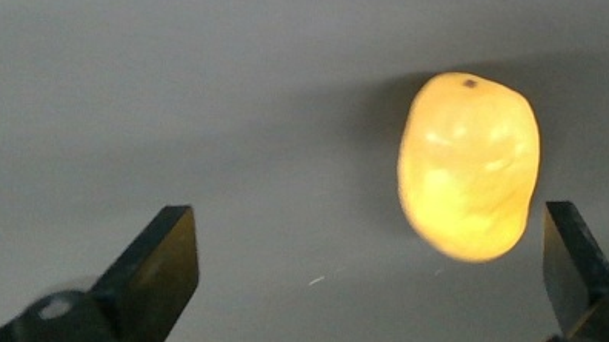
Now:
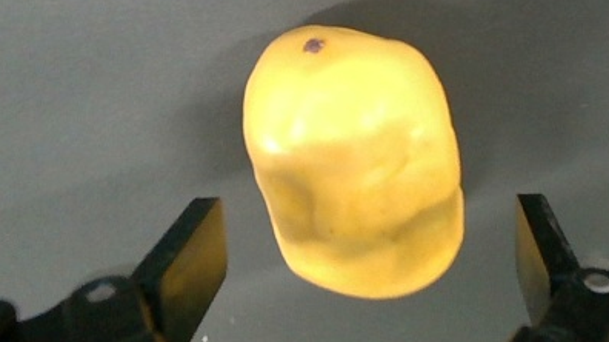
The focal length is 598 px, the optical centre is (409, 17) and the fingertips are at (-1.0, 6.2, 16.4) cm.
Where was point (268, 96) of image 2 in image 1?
[436, 108]
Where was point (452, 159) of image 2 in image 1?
[535, 168]
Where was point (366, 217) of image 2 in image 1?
[481, 191]
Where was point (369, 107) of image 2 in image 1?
[497, 126]
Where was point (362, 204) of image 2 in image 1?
[481, 182]
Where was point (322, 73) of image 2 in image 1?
[473, 100]
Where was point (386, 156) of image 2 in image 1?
[502, 155]
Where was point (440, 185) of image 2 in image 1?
[526, 181]
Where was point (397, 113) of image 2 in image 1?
[513, 132]
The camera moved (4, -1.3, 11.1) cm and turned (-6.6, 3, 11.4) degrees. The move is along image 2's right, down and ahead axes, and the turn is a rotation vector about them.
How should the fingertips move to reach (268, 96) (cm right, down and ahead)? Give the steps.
Same point in image 1: (436, 108)
Lens distortion: small
Corrected for the turn = (436, 108) rotated by (6.6, -3, -11.4) degrees = (415, 35)
Parallax in x = 415 - 268 = 147 px
Pixels from centre = 415 - 409 = 6 px
Depth = (focal length * move right - pixels from centre * move ahead) / parallax = (598 * 4 - 6 * 11.1) / 147 = (2392 - 66.6) / 147 = 2325.4 / 147 = 15.8 cm
Right of the camera = (x - centre x) * depth / focal length = (268 - 409) * 15.8 / 598 = -3.7 cm
Down from the camera = (y - centre y) * depth / focal length = (96 - 17) * 15.8 / 598 = 2.1 cm
From the fingertips = (right, down, depth) - fingertips = (-3.7, 2.1, 15.8) - (-1.0, 6.2, 16.4) = (-2.7, -4.1, -0.6) cm
Would closing now pinch that exact spot? no
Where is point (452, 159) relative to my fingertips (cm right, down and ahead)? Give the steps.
Same point in image 1: (535, 168)
Lens distortion: small
Corrected for the turn = (535, 168) rotated by (6.6, -3, -11.4) degrees = (520, 72)
Parallax in y = 72 - 159 = -87 px
Pixels from centre = 72 - 17 = 55 px
Depth = (focal length * move down - pixels from centre * move ahead) / parallax = (598 * (-1.3) - 55 * 11.1) / (-87) = (-777.4 - 610.5) / (-87) = -1387.9 / (-87) = 16.0 cm
Right of the camera = (x - centre x) * depth / focal length = (452 - 409) * 16.0 / 598 = 1.2 cm
Down from the camera = (y - centre y) * depth / focal length = (159 - 17) * 16.0 / 598 = 3.8 cm
From the fingertips = (right, down, depth) - fingertips = (1.2, 3.8, 16.0) - (-1.0, 6.2, 16.4) = (2.2, -2.4, -0.4) cm
Would closing now pinch that exact spot? no
